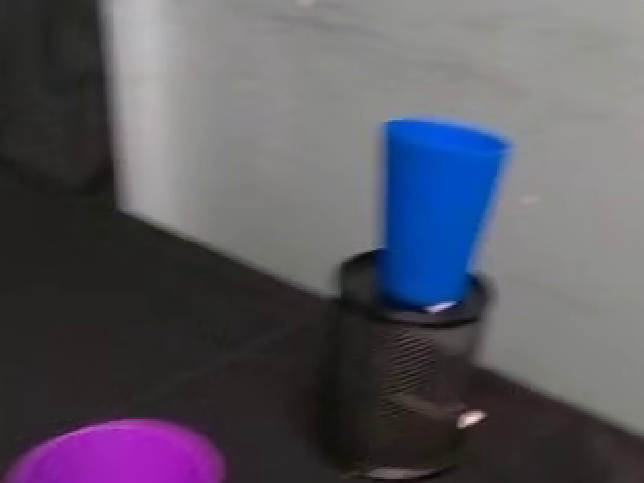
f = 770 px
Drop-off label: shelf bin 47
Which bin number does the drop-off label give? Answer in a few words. Shelf bin 47
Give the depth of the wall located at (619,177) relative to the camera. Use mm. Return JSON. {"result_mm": 687}
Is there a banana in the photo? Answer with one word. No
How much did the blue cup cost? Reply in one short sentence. The photo doesn't show what the blue cup cost, so I can't tell.
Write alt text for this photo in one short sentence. A blue cup sits on top of a dark mesh holder near a pale wall, with part of a purple object in the foreground.
